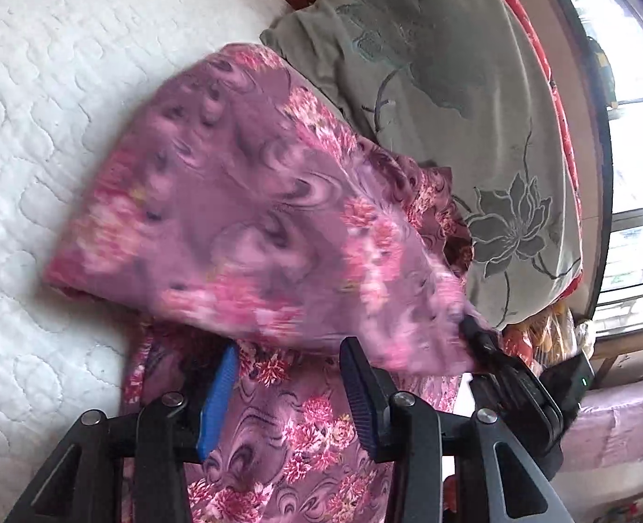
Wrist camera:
Depth of point x=257, y=39 from the viewer?
~0.202 m.

How much distance separates the camera from point x=301, y=33?
~0.207 m.

Compare the grey flowered pillow located at x=465, y=105 with point x=290, y=366: which one is closer to the camera?
Point x=290, y=366.

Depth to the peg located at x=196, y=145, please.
I can't find the peg in this picture.

